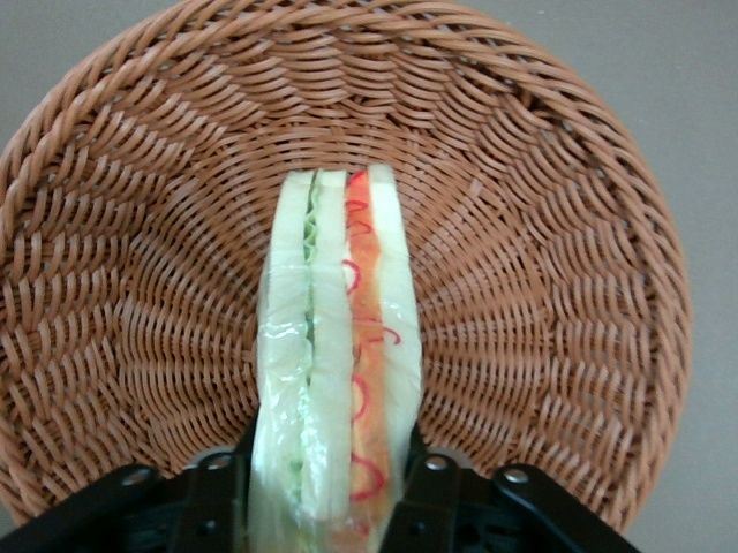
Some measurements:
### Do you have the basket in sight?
yes

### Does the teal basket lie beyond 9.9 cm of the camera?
not visible

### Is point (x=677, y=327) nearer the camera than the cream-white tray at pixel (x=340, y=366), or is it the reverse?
not in this picture

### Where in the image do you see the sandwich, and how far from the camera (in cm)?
(x=334, y=369), 13.3 cm

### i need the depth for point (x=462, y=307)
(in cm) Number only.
21.9

